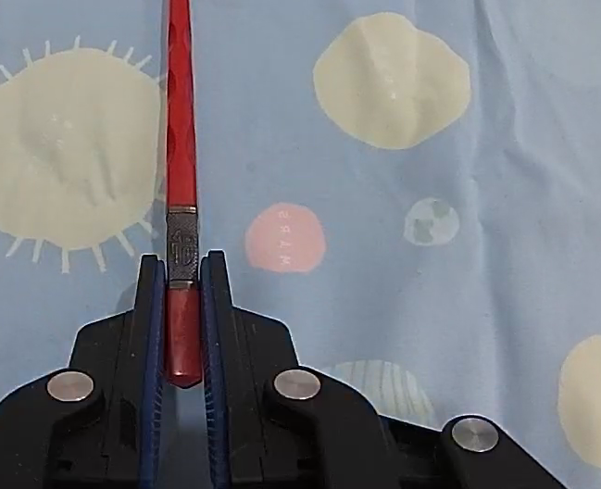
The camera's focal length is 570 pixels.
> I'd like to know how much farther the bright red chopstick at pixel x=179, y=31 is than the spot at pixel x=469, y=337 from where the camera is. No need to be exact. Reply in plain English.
The bright red chopstick at pixel x=179, y=31 is 26 mm farther back.
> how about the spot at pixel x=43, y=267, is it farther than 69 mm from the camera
Yes.
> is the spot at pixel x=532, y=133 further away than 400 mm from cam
No.
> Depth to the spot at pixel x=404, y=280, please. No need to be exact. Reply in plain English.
136 mm from the camera.
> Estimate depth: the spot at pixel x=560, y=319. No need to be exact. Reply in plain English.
133 mm, roughly.
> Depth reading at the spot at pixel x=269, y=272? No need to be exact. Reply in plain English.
About 135 mm.
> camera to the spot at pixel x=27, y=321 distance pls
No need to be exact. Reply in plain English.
It's 122 mm away.
